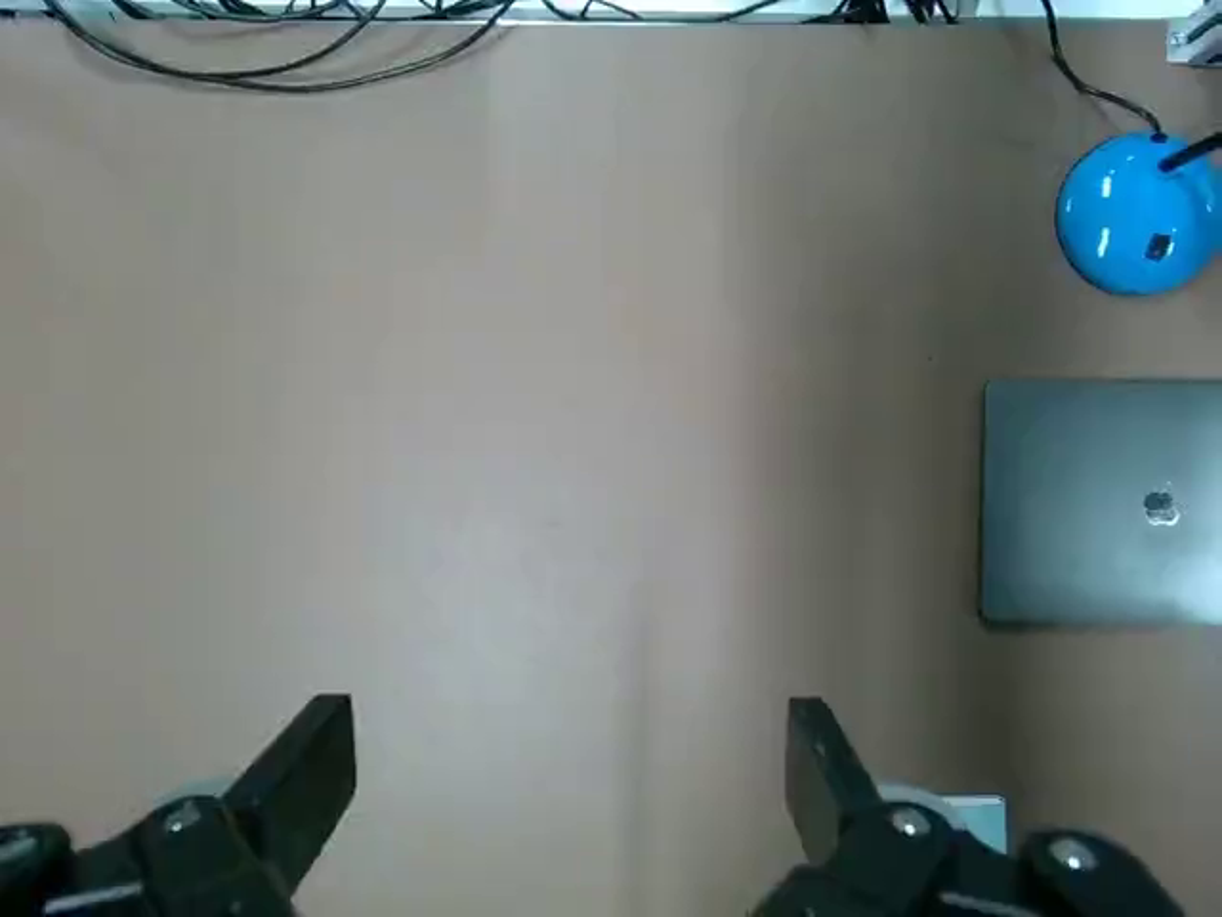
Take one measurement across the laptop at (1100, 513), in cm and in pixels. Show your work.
Physical size: about 21.7 cm
Opposite edges: (1100, 381), (1100, 623)
Size in pixels = 623 - 381 = 242 px
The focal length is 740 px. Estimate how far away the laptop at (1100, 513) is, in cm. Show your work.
Distance from the camera = focal length * physical size / size in pixels = 740 * 21.7 / 242 = 66.4 cm
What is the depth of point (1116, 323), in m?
0.66
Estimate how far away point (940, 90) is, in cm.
66.1
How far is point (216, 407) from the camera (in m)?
0.69
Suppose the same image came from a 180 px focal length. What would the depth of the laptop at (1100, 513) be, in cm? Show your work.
Distance from the camera = focal length * physical size / size in pixels = 180 * 21.7 / 242 = 16.1 cm
